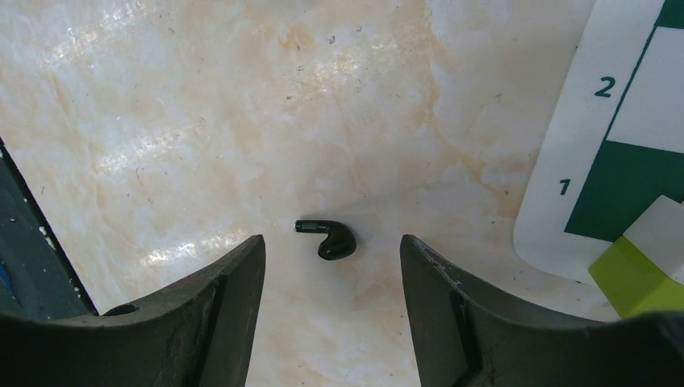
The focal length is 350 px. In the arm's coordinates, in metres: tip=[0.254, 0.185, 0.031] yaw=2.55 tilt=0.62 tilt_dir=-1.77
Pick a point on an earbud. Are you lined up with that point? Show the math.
Earbud: pixel (338, 246)
Going straight down, the gripper lands at: (342, 229)
Offset right in the image ~ -0.002 m
Offset up in the image ~ -0.008 m
Image right, in the arm's axes = (cos(yaw), sin(yaw)) = (cos(2.55), sin(2.55)) = (-0.830, 0.558)
Image up, in the arm's axes = (-sin(yaw), cos(yaw)) = (-0.558, -0.830)
Move = offset right * image right + offset up * image up = -0.002 * (-0.830, 0.558) + (-0.008) * (-0.558, -0.830) = (0.006, 0.006) m
Target = tip + move = (0.254, 0.185) + (0.006, 0.006) = (0.260, 0.191) m
Distance to move = sqrt(0.006**2 + 0.006**2) = 0.008 m
Lined up (within 0.02 m)? 0.008 < 0.02, so yes
